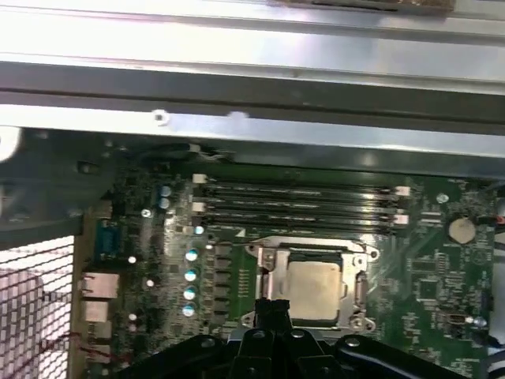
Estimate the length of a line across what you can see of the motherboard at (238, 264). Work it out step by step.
Physical size ≈ 30.3 cm
Edges: (95, 259), (491, 274)
Size in pixels = √((491 − 95)² + (274 − 259)²) = 396 px
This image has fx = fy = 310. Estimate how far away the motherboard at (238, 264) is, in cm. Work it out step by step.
Depth = focal length × physical size ÷ size in pixels = 310 × 30.3 ÷ 396 = 23.7 cm
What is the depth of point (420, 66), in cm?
27.0
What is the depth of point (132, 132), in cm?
9.2
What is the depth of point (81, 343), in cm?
21.4
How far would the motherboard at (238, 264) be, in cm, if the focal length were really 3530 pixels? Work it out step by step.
Depth = focal length × physical size ÷ size in pixels = 3530 × 30.3 ÷ 396 = 270.1 cm
